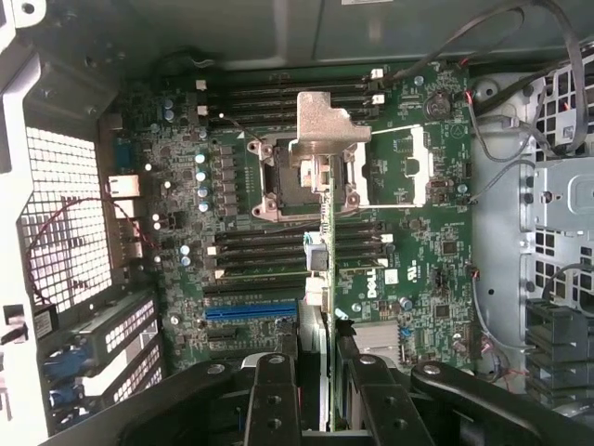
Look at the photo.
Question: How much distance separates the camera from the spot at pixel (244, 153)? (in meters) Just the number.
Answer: 0.315

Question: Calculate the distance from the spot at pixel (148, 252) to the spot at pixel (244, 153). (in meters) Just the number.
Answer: 0.120

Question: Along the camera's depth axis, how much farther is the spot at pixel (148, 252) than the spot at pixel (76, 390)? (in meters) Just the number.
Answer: 0.098

